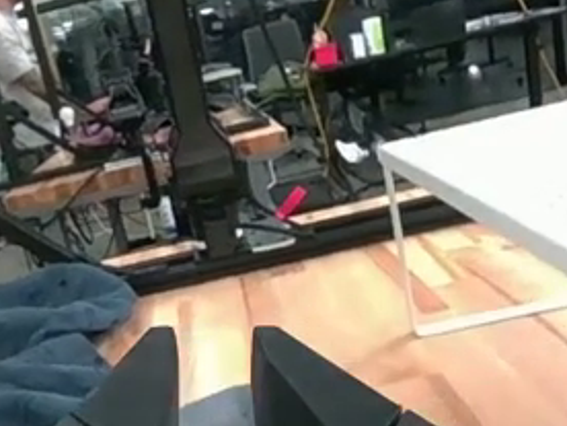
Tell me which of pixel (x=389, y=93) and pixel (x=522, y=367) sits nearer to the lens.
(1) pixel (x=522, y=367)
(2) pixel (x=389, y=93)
1
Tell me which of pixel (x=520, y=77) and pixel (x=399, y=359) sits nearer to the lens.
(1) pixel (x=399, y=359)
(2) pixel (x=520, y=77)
1
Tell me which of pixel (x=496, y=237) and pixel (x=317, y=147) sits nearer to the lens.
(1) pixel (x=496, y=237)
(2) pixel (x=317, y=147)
1
